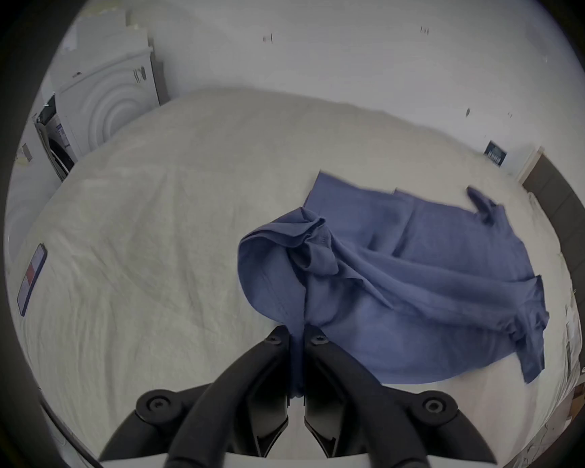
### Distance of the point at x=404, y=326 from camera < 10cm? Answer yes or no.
No

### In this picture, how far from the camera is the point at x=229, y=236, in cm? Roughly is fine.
21cm

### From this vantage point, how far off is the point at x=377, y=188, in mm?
289mm

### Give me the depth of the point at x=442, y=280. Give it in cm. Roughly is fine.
18cm

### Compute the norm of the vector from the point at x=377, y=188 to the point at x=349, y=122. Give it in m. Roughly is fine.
0.32m

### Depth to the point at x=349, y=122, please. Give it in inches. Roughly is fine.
19in

